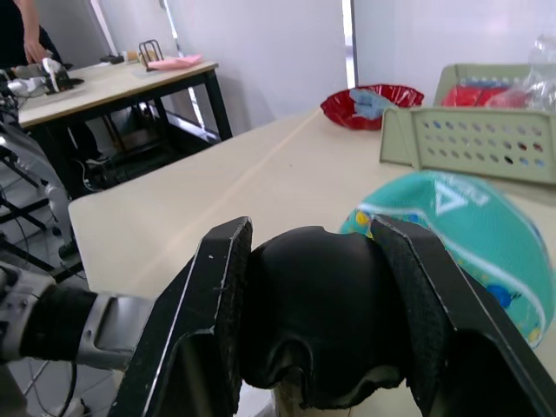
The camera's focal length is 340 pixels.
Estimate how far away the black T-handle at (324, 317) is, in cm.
7.3
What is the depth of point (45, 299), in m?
0.269
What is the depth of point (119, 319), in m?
0.281
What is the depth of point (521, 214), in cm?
24.1
